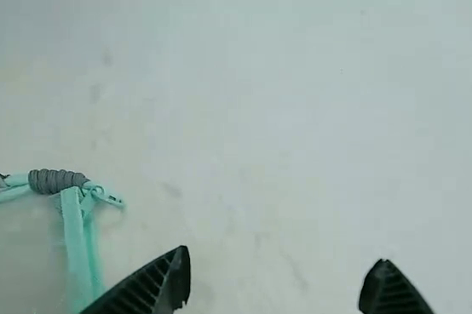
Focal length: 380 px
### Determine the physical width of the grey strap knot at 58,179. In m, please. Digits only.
0.014

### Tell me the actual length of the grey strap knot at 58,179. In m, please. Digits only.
0.039

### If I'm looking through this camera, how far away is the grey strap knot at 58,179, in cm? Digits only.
24.6

